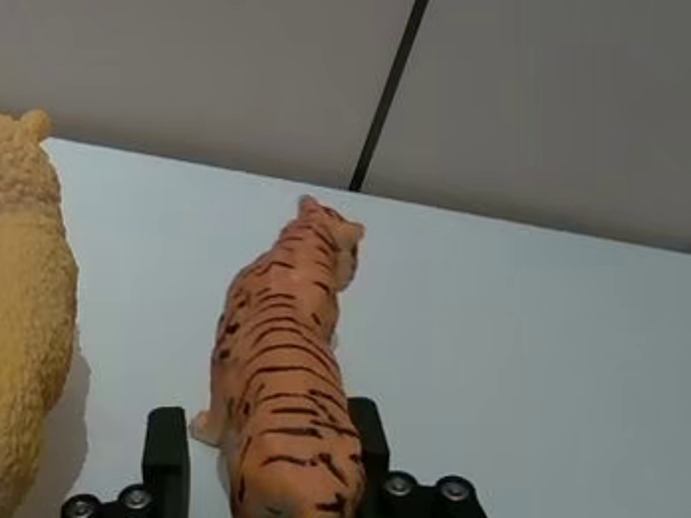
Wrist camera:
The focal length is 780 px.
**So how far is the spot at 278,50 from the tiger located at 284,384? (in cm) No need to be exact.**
~16cm

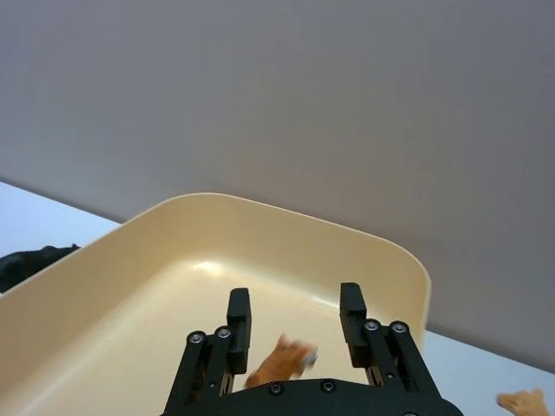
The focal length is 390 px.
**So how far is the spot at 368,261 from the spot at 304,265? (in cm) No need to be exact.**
~6cm

